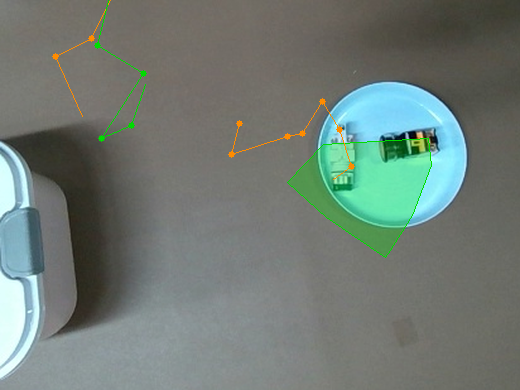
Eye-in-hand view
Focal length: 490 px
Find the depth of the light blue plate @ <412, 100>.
About 64 centimetres
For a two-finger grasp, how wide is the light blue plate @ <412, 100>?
About 19 centimetres
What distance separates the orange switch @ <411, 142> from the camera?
About 61 centimetres
